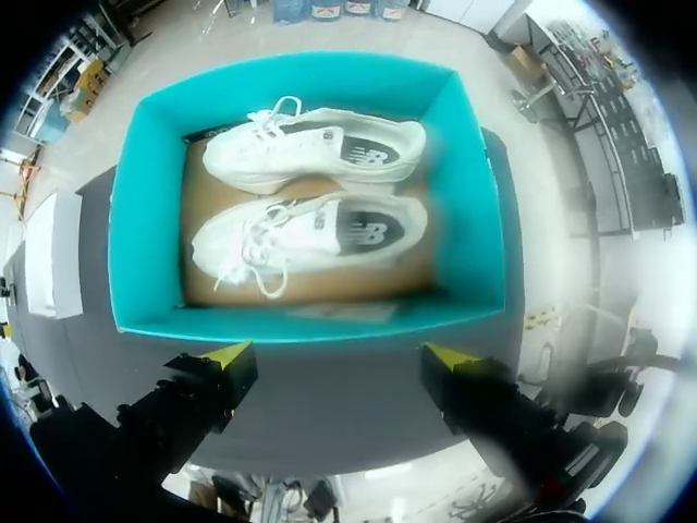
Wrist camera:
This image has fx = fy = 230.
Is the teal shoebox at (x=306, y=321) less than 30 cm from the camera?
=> yes
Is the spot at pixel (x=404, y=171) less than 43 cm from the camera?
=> yes
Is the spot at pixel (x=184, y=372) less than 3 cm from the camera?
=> no
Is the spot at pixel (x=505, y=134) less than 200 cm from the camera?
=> yes
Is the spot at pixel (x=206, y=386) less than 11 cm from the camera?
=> yes
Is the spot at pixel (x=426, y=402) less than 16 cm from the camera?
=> no
